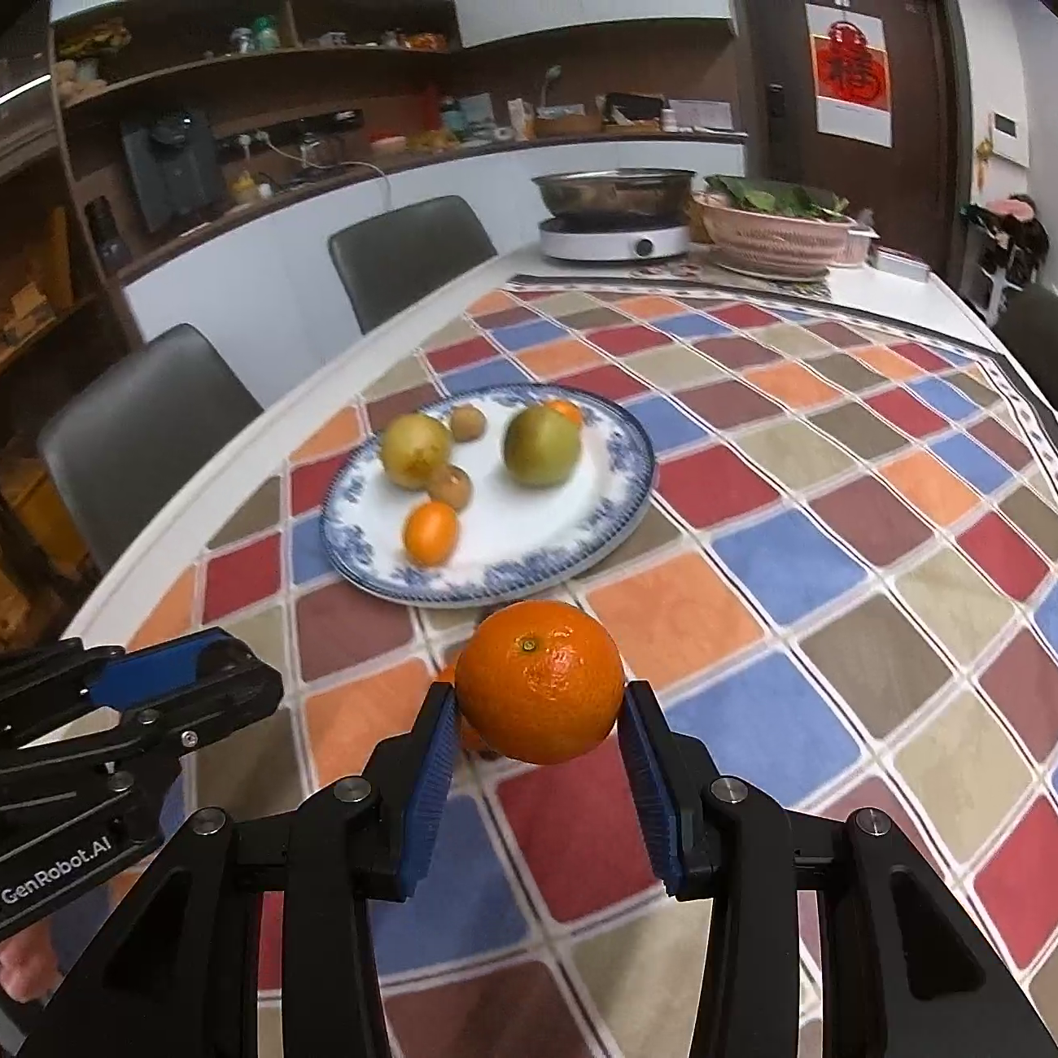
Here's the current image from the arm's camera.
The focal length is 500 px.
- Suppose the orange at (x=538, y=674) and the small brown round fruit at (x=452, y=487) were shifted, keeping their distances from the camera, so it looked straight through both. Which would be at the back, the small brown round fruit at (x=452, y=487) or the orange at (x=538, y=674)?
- The small brown round fruit
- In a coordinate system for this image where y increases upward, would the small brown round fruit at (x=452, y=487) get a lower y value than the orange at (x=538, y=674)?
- No
